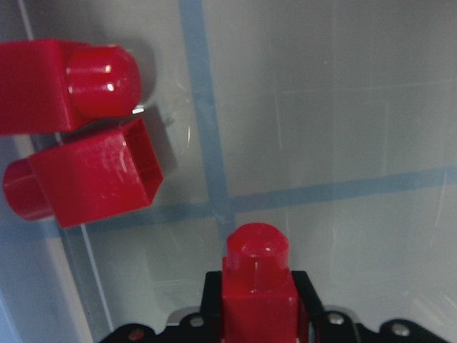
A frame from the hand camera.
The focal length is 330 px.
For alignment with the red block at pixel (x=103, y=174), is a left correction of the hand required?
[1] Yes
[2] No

[1]

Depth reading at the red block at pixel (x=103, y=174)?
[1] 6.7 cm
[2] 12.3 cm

[2]

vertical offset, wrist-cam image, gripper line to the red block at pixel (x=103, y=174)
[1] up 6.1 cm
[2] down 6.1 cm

[1]

